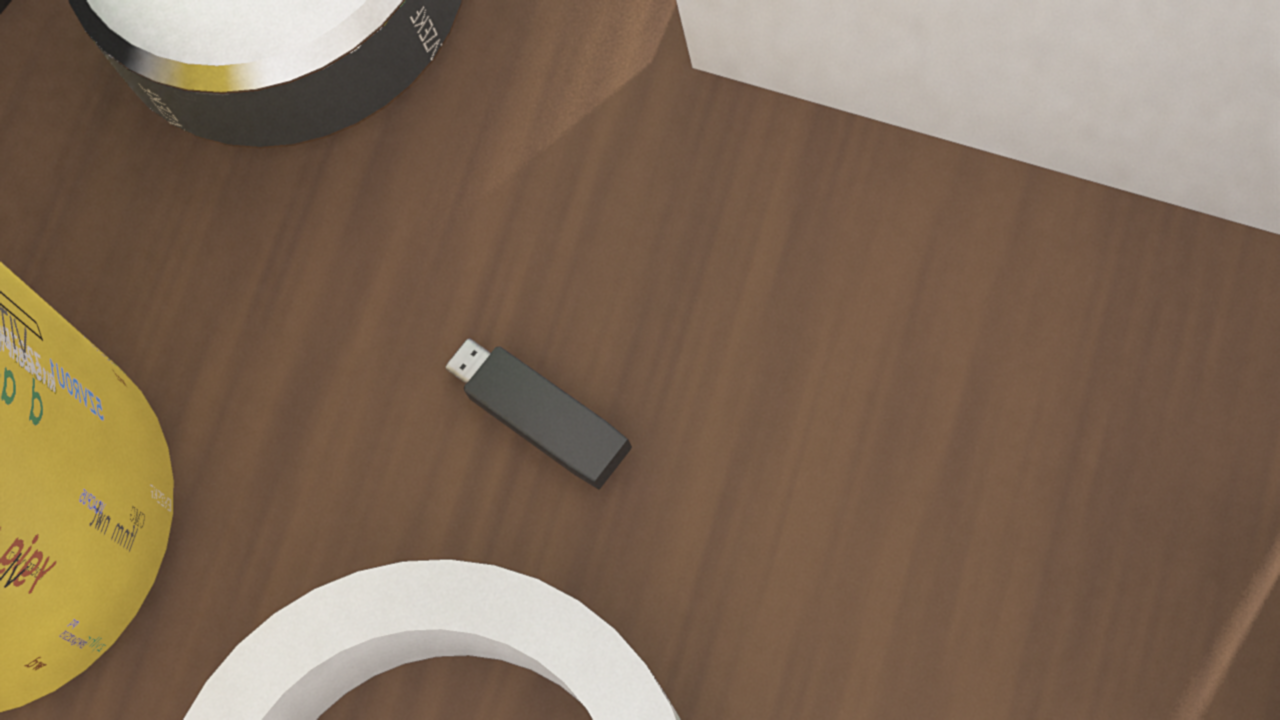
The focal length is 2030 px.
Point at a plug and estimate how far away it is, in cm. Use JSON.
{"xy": [540, 412], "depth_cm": 41.4}
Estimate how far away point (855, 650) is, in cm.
39.5
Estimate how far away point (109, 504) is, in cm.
38.8
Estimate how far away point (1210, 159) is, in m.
0.394
